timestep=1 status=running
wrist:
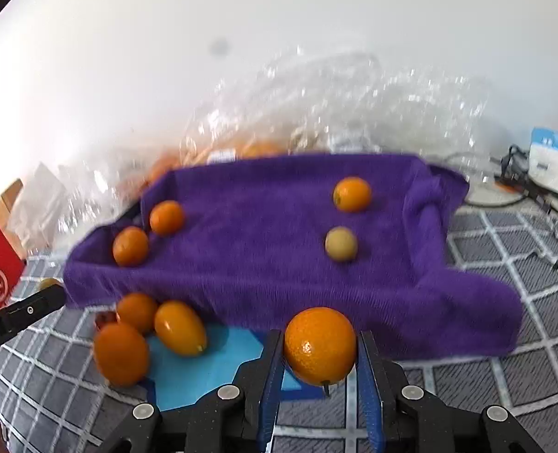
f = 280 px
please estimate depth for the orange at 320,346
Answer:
Approx. 96 millimetres.
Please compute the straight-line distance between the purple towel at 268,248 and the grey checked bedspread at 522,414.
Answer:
Approx. 218 millimetres.
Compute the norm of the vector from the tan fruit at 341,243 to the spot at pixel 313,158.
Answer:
Approx. 151 millimetres.
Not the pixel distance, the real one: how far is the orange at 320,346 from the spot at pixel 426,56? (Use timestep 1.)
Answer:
Approx. 435 millimetres.
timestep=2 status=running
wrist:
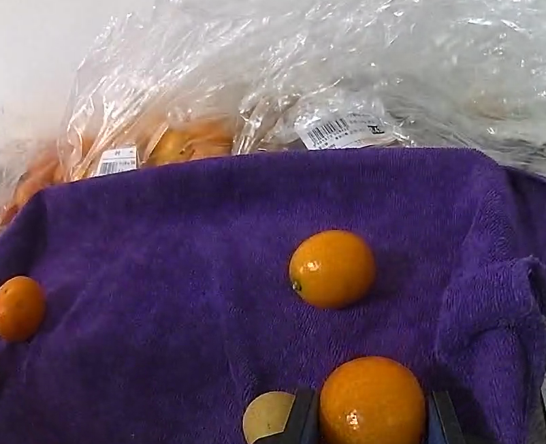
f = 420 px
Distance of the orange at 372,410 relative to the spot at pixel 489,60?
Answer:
Approx. 249 millimetres.
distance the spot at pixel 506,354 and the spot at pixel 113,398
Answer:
Approx. 161 millimetres.
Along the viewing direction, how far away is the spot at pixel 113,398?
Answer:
Approx. 169 millimetres.
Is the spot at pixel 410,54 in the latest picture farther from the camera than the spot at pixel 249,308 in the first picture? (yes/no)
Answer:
Yes.
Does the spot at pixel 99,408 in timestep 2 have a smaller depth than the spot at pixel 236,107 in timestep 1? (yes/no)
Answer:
Yes.
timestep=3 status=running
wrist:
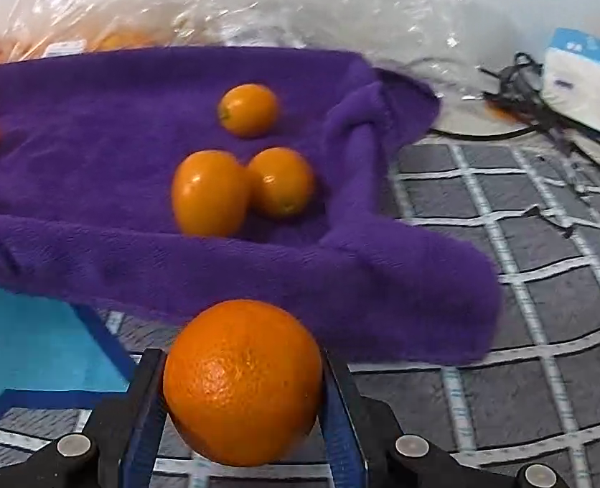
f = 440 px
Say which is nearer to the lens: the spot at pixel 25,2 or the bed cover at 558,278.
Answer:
The bed cover at 558,278.
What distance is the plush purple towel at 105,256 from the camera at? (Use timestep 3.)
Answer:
Approx. 148 millimetres.
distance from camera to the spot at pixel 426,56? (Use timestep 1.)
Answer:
Approx. 333 millimetres.
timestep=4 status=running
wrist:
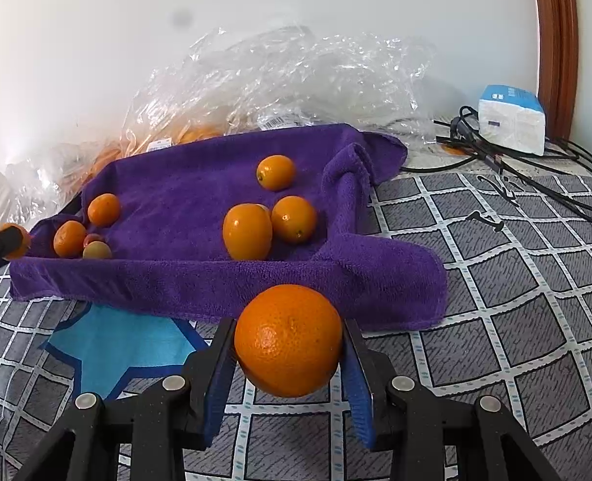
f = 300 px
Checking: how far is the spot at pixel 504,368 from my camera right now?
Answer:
Approx. 110 millimetres.
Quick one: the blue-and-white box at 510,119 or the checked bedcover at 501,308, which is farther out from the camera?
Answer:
The blue-and-white box.
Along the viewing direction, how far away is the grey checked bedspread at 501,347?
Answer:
Approx. 118 millimetres.
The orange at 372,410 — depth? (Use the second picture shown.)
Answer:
Approx. 93 millimetres.
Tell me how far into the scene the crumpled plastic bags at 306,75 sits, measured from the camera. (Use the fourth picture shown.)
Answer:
Approx. 344 millimetres.
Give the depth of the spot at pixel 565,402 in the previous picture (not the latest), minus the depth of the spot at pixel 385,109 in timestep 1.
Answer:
-206 millimetres.
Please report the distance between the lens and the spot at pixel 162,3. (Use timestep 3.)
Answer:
Approx. 357 millimetres.
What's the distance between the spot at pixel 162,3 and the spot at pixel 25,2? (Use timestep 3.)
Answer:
Approx. 147 millimetres.
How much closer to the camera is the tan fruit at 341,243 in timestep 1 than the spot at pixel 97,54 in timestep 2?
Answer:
121 millimetres.
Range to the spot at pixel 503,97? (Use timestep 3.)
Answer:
Approx. 331 millimetres.
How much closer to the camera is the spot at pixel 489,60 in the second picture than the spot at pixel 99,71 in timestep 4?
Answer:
139 millimetres.
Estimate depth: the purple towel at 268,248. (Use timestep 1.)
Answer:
Approx. 238 millimetres.
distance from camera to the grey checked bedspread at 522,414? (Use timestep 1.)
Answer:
Approx. 79 millimetres.
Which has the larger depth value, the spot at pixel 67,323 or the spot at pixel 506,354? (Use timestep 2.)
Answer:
The spot at pixel 67,323.
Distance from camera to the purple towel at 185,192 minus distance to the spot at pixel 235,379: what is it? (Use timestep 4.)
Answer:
Approx. 162 millimetres.
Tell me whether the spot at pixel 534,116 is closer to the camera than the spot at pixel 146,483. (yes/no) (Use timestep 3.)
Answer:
No.
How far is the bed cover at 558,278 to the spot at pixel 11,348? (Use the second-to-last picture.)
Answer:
Approx. 236 millimetres.
